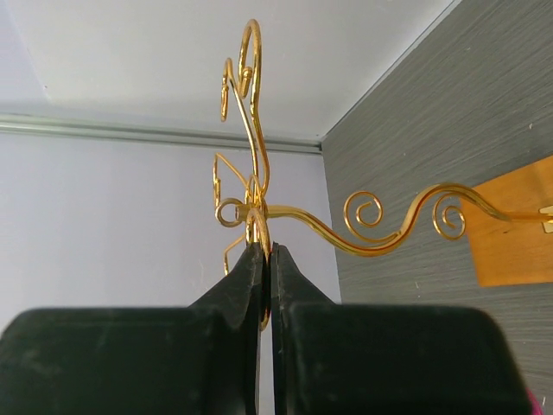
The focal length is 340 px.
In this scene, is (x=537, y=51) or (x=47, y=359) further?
(x=537, y=51)

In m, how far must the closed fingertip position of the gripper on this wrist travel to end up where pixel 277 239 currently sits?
0.66

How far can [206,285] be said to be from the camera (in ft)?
2.39

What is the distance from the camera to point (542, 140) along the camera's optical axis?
36.1cm

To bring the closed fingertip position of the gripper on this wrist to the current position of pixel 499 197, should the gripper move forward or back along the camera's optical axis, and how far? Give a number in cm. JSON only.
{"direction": "forward", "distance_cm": 23.6}

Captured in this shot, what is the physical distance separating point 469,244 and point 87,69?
66.0 centimetres

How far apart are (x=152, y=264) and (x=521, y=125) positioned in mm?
658

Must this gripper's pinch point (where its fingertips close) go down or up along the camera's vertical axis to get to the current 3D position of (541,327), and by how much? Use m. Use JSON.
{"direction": "down", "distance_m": 0.106}

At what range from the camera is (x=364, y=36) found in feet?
1.80

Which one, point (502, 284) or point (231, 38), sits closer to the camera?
point (502, 284)

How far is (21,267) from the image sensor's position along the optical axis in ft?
2.08

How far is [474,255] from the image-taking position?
0.41 m

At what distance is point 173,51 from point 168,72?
5.2 cm

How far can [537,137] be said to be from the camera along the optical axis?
1.198ft

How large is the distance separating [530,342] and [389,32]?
475 mm

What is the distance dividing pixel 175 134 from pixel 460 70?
0.57 meters

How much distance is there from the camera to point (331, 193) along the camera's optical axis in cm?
79.9

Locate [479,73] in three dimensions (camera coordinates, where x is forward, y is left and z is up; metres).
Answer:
(0.434, -0.268, 0.179)

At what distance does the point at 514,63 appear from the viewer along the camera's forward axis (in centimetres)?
39.0

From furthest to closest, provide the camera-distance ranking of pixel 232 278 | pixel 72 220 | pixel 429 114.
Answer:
pixel 72 220
pixel 429 114
pixel 232 278

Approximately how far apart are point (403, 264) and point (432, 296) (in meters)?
0.07

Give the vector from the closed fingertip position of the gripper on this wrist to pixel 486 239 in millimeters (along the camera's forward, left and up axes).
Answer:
(248, -255, -15)

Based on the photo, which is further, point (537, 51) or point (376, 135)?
point (376, 135)

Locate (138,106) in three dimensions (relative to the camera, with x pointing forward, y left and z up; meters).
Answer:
(0.693, 0.274, 0.215)

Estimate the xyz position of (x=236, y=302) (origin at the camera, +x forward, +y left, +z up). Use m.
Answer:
(0.084, 0.009, -0.022)

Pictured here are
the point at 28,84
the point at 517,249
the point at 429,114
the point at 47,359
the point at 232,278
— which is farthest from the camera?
the point at 28,84

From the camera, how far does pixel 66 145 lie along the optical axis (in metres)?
0.72
